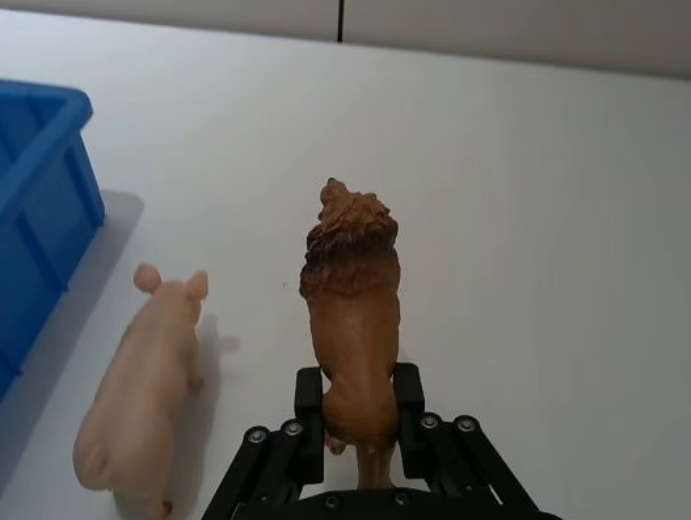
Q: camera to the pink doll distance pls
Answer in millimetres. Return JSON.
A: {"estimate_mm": 168}
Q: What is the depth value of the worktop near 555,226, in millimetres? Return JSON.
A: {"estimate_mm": 306}
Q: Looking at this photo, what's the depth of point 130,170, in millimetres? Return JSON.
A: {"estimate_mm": 321}
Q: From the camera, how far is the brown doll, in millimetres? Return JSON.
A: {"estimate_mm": 163}
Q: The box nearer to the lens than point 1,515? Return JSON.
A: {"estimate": false}
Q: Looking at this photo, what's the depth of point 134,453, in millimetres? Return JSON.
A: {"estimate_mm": 157}
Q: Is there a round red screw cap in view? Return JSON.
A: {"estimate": false}
